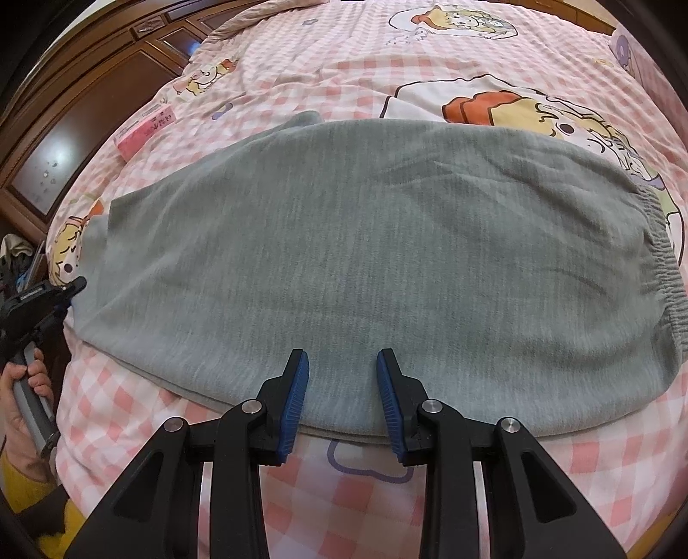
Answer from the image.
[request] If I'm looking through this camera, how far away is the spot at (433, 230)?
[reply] Approx. 0.124 metres
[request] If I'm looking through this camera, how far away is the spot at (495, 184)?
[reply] Approx. 0.115 metres
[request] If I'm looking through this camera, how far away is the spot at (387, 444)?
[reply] Approx. 0.105 metres
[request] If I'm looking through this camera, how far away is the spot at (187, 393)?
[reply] Approx. 0.136 metres
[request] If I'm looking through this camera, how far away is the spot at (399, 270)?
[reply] Approx. 0.125 metres
